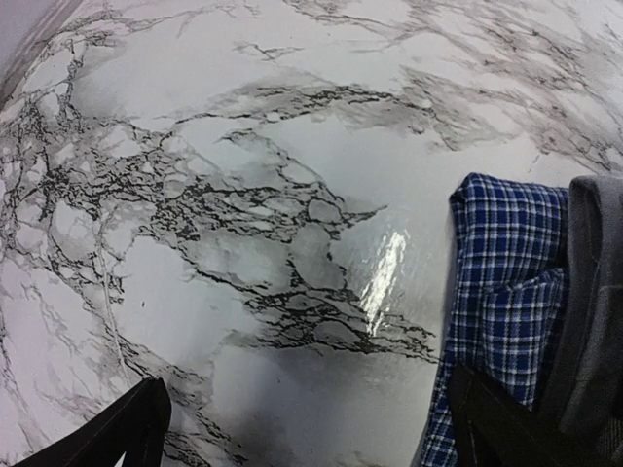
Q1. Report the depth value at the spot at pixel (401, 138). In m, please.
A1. 0.128

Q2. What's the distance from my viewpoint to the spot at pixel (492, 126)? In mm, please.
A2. 125

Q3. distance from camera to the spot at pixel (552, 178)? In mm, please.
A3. 115

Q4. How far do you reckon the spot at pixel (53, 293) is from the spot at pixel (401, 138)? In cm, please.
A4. 17.1

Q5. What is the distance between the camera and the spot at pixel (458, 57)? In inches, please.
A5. 5.4

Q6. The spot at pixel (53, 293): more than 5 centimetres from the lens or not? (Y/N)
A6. Y

